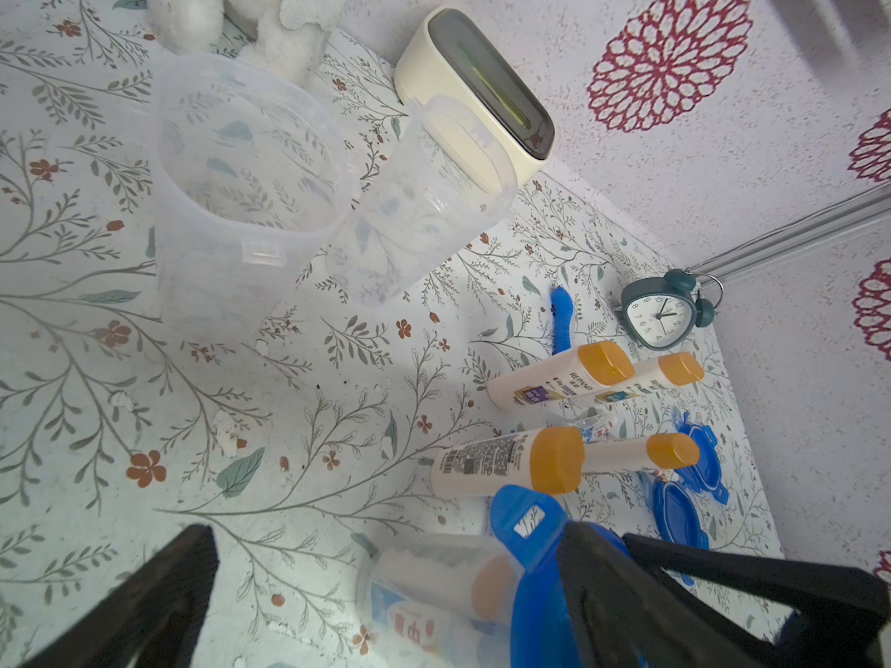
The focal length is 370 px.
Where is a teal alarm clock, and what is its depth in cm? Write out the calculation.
Pixel: (662, 309)
Opposite edges: (663, 276), (684, 338)
Span in pixels = √((684 − 663)² + (338 − 276)²) = 65 px
Physical span ≈ 8.5 cm
Depth = focal length × physical span ÷ span in pixels = 370 × 8.5 ÷ 65 = 48.4 cm
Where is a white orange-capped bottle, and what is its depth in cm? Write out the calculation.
Pixel: (592, 367)
Opposite edges: (492, 399), (628, 357)
Span in pixels = √((628 − 492)² + (399 − 357)²) = 142 px
Physical span ≈ 11.7 cm
Depth = focal length × physical span ÷ span in pixels = 370 × 11.7 ÷ 142 = 30.5 cm
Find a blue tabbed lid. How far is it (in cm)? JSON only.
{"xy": [543, 636], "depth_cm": 12.8}
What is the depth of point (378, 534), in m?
0.26
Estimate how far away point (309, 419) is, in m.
0.26
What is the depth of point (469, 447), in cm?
27.6
